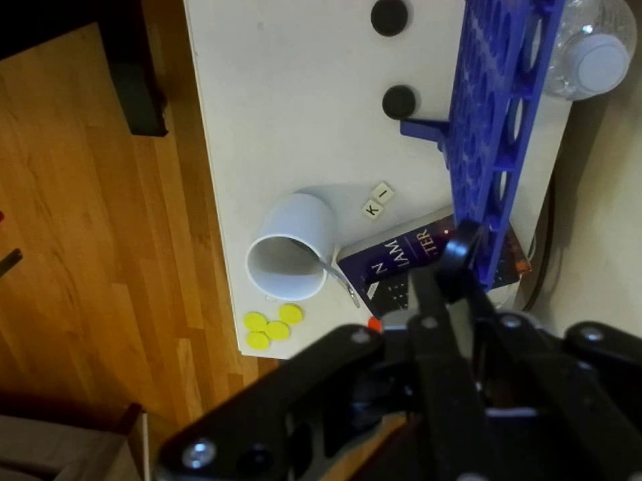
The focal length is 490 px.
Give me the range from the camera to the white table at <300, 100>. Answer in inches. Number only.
18.8

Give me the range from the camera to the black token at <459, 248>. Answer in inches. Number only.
6.3

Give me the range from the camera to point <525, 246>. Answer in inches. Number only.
20.6

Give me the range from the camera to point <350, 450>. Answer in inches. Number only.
4.5

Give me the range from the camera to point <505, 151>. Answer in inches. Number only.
9.0

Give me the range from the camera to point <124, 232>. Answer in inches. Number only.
55.7

